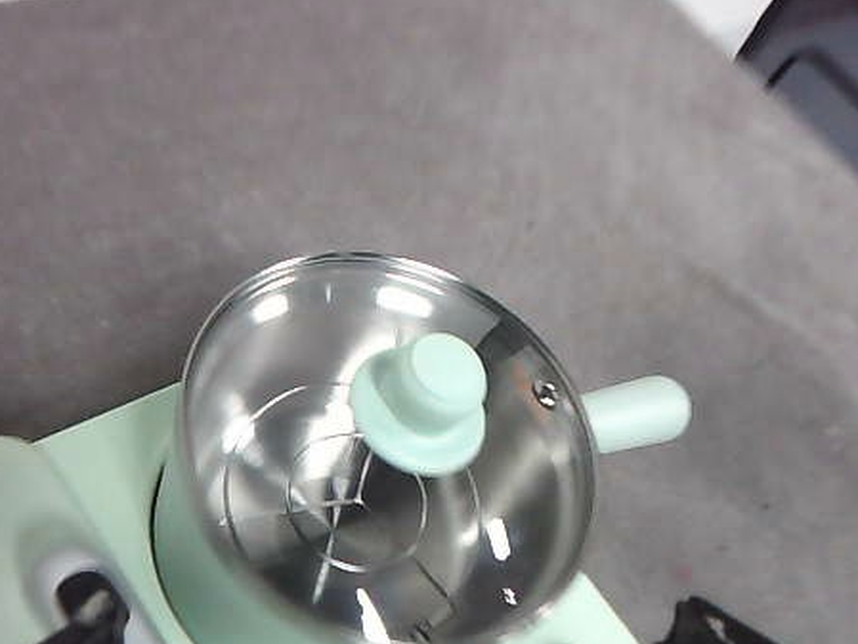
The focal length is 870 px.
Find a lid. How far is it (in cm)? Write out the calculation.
Pixel: (388, 450)
Endpoints: (183, 389), (588, 515)
Span in pixels = √((588 - 183)² + (515 - 389)²) = 424 px
True span ≈ 15.0 cm
Depth = focal length · true span / span in pixels = 870 · 15.0 / 424 = 30.8 cm
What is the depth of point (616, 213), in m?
0.648
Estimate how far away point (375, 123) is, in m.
0.606
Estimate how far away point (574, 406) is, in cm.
33.7
